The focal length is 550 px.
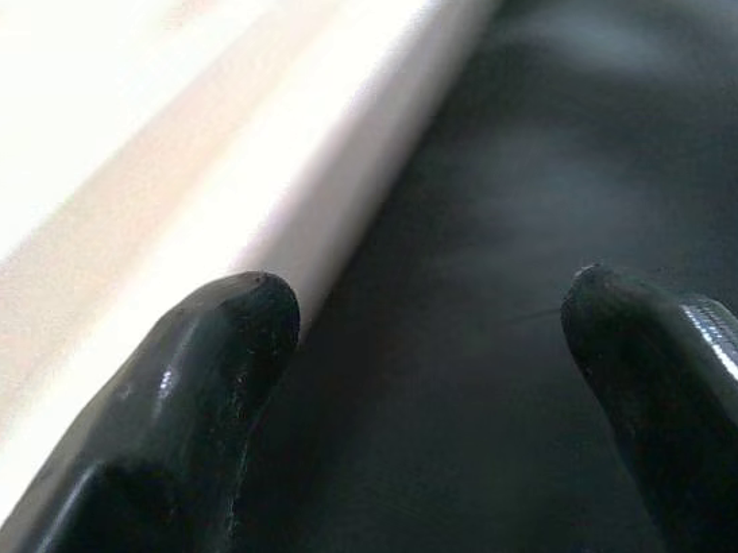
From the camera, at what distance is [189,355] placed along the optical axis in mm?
67

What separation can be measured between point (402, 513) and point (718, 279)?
9.8 cm

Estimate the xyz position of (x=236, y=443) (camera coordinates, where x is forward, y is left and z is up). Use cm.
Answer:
(7.6, 1.8, -2.3)

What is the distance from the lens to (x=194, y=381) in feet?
0.212

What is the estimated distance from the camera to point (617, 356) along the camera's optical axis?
76 mm

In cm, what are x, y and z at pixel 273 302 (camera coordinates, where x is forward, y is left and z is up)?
(8.7, 1.5, -0.4)

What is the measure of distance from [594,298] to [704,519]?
3.3 centimetres

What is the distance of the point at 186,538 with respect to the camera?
63mm

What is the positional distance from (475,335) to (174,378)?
86 millimetres

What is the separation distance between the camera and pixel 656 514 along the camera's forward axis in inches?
2.66

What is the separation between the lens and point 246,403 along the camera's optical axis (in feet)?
0.257

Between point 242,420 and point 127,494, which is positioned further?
point 242,420

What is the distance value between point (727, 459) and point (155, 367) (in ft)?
0.218

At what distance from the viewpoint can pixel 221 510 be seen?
0.071m

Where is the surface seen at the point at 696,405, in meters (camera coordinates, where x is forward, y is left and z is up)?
(0.066, -0.041, -0.016)

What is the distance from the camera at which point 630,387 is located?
7.5 centimetres

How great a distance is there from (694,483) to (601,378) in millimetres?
20

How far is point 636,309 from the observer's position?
0.239 feet
